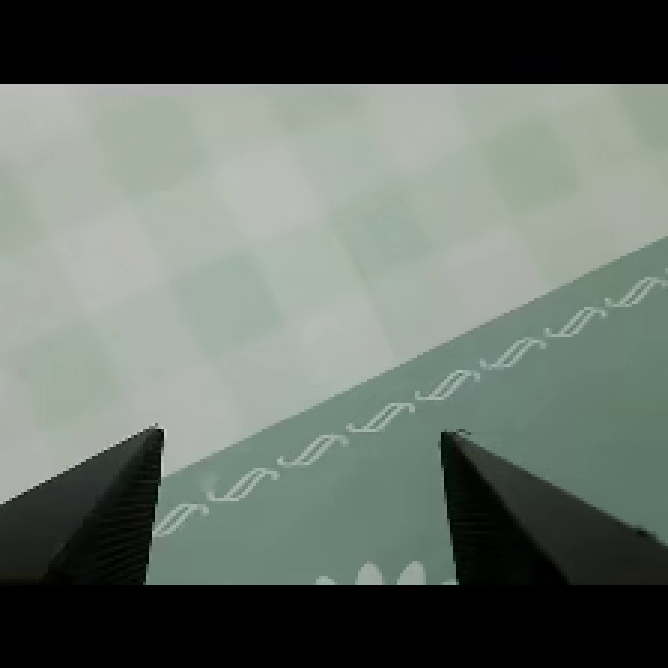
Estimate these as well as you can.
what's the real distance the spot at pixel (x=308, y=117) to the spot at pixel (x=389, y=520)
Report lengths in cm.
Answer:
That's roughly 18.5 cm.
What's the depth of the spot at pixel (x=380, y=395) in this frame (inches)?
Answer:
It's about 12.7 in away.
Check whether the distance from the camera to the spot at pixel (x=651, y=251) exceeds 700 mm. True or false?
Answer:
false
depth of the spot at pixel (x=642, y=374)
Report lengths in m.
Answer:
Somewhere near 0.343 m.
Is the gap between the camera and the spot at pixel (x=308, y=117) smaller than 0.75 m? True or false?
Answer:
true
